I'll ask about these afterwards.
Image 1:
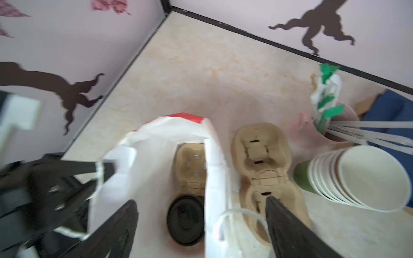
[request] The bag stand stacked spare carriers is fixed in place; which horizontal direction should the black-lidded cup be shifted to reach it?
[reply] Right
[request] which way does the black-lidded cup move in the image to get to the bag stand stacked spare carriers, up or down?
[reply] Up
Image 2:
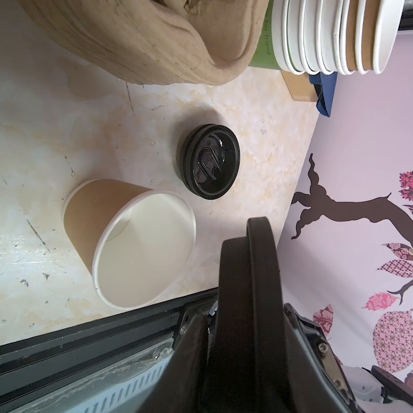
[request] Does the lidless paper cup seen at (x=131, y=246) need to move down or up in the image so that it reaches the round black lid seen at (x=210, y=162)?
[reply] Up
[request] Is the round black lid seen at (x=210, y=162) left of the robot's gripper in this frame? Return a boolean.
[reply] True
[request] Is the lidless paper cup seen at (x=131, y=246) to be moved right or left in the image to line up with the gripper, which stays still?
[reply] Right
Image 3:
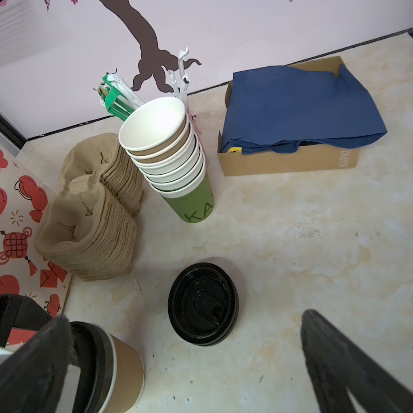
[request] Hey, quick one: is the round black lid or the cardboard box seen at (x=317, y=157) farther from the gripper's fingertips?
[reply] The cardboard box
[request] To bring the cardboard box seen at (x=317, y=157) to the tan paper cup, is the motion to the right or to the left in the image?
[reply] Left
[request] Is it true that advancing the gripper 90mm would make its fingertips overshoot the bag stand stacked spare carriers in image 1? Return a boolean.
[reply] False
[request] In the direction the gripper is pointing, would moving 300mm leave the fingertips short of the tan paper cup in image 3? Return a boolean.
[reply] False
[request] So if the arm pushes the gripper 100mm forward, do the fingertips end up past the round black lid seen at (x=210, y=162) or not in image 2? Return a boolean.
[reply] False
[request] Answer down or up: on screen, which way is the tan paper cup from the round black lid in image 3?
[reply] Up
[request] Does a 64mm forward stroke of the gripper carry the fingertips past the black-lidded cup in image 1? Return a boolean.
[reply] False
